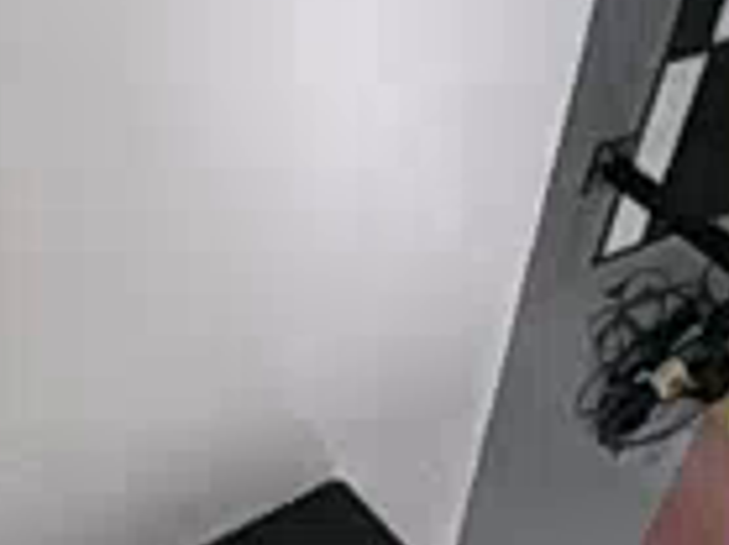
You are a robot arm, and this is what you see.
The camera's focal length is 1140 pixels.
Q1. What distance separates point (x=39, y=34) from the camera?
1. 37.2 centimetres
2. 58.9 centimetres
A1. 1

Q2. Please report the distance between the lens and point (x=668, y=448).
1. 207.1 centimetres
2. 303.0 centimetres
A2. 2

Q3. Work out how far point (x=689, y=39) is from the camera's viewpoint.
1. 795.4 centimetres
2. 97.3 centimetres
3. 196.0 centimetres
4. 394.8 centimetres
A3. 3

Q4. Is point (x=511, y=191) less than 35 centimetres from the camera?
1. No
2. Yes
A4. 1

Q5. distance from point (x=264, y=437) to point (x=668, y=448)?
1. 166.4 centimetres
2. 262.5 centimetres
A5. 2

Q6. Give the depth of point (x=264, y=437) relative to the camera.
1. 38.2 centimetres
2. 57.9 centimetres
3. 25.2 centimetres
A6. 2

